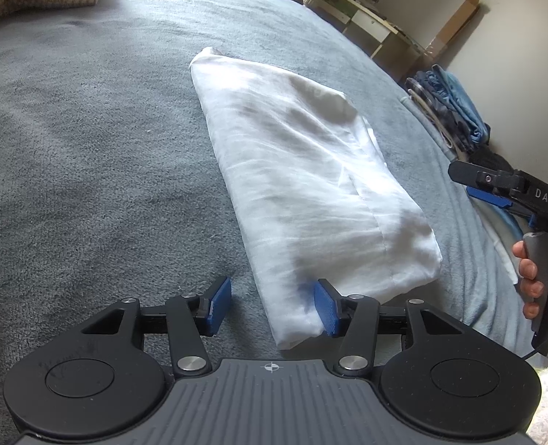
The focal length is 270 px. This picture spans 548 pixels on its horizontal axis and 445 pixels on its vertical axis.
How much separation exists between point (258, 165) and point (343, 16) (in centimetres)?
172.9

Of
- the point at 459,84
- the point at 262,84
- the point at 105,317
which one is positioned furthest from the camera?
the point at 459,84

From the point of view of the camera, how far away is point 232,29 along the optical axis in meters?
0.383

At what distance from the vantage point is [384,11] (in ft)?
4.571

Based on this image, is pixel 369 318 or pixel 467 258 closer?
pixel 369 318

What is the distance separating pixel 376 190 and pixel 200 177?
152 millimetres

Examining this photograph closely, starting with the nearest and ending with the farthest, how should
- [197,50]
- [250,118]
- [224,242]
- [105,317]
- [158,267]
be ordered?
1. [105,317]
2. [158,267]
3. [224,242]
4. [250,118]
5. [197,50]

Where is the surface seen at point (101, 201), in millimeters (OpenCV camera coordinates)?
(-104, -12, 139)

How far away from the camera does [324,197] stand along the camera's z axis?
0.634ft

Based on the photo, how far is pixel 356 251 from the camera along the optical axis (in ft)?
0.598

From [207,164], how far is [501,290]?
526mm

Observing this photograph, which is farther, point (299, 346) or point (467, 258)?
point (467, 258)

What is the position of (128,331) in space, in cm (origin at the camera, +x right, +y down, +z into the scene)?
(-4.4, 3.3, 6.9)

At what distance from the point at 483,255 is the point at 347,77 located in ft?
1.444

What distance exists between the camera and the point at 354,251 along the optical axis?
0.181m

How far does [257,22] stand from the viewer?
1.532 feet

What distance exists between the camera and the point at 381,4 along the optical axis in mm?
1385

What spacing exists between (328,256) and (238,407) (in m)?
0.130

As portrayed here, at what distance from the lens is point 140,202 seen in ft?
0.498

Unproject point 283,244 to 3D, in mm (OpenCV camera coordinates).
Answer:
(5, 13, 156)

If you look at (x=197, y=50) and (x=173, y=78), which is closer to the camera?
(x=173, y=78)

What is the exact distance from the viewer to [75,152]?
14.3 cm

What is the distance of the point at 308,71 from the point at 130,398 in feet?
1.547
